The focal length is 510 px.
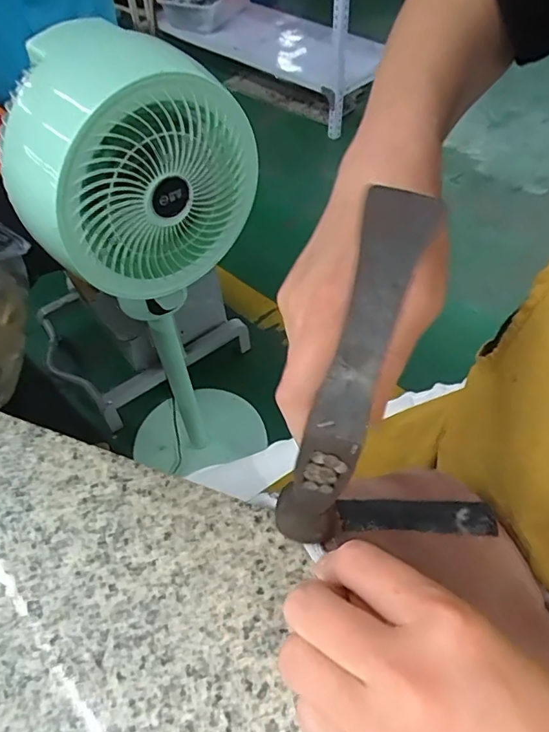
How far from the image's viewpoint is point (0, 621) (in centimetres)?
22.3

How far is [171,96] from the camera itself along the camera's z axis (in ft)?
1.51

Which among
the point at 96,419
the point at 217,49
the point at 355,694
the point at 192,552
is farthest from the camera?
the point at 217,49

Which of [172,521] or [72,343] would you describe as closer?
[172,521]

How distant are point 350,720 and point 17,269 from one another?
2.462ft

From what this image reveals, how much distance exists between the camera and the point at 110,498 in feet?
0.85

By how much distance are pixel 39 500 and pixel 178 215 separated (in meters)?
0.36

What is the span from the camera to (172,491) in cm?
26.1

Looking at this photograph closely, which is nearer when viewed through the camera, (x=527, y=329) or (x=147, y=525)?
(x=527, y=329)

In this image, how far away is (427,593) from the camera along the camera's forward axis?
163 mm

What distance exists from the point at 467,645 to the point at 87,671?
0.15m

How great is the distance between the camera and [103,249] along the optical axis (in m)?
0.51

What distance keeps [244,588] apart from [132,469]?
8.6 cm

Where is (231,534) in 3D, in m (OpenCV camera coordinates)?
(-0.021, 0.081, 0.245)

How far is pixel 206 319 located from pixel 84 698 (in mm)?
1045

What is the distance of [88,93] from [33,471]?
41.3 centimetres

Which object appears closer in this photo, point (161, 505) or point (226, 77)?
point (161, 505)

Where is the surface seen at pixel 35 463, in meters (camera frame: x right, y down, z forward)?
(-0.129, 0.053, 0.272)

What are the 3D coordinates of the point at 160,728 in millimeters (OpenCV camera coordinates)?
(-45, 141, 197)

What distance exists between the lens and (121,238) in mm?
510

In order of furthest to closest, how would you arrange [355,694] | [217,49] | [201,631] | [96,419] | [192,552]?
[217,49]
[96,419]
[192,552]
[201,631]
[355,694]

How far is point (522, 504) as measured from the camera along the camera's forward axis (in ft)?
0.76

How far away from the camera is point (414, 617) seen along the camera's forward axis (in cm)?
15.9
